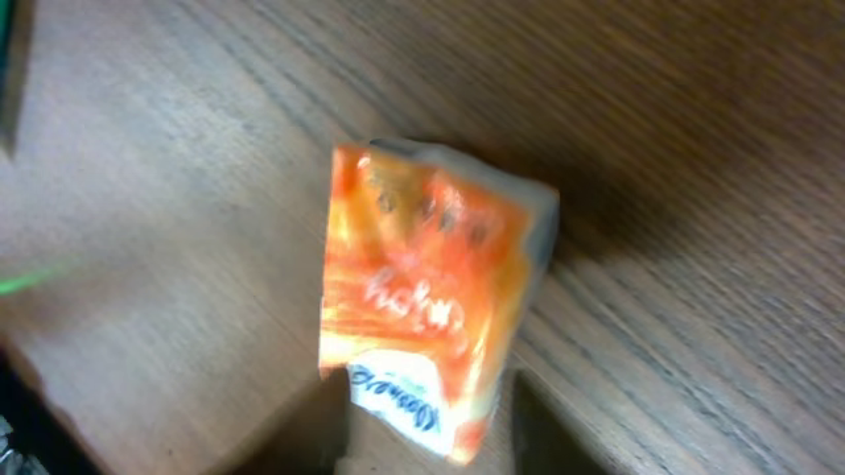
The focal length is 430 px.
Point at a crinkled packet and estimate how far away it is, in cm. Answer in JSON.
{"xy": [444, 224], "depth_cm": 8.9}
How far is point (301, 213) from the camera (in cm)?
14.4
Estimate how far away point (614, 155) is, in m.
0.097
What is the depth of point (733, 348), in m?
0.097
